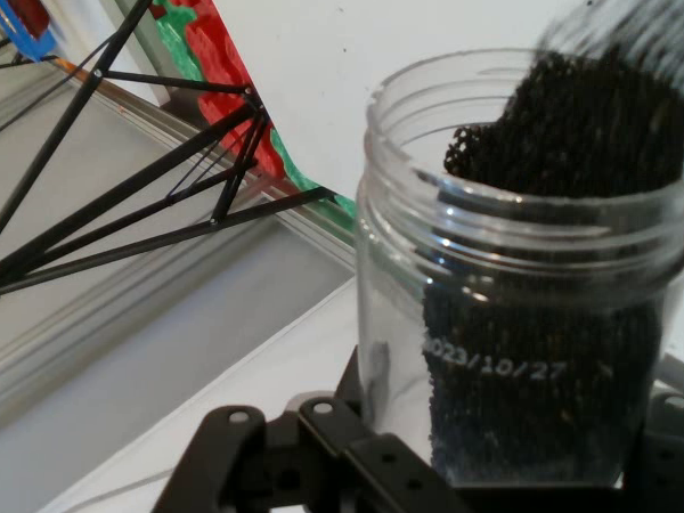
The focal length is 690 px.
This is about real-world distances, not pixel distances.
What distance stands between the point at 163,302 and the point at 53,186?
78.9cm

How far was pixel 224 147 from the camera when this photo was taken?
127.2cm

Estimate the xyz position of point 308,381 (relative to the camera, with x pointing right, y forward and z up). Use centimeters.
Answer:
(-4.2, 85.6, -15.5)

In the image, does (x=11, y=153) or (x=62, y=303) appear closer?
(x=62, y=303)

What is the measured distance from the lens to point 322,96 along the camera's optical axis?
661 millimetres

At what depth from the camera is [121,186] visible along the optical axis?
889 millimetres

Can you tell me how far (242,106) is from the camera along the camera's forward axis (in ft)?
3.103

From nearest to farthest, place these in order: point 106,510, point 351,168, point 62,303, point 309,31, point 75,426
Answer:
point 309,31 < point 351,168 < point 106,510 < point 75,426 < point 62,303

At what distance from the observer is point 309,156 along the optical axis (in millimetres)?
786

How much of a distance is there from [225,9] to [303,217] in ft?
1.231

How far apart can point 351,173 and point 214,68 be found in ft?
1.409

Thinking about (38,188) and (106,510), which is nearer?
(106,510)

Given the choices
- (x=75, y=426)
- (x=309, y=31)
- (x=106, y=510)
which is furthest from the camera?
(x=75, y=426)

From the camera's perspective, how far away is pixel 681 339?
437 mm

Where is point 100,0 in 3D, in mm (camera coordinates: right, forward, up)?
(-414, 1190, 440)

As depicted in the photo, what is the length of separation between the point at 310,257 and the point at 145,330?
27.6 cm

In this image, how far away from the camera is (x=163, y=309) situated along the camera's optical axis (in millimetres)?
1084

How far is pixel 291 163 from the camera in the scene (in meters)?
1.029

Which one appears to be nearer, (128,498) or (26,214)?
(128,498)

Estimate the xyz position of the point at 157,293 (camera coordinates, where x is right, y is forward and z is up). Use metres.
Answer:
(-0.294, 1.101, -0.059)

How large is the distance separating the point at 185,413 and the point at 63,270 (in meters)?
0.235

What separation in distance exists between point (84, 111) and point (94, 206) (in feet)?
4.401

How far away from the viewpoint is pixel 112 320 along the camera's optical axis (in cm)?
108.1
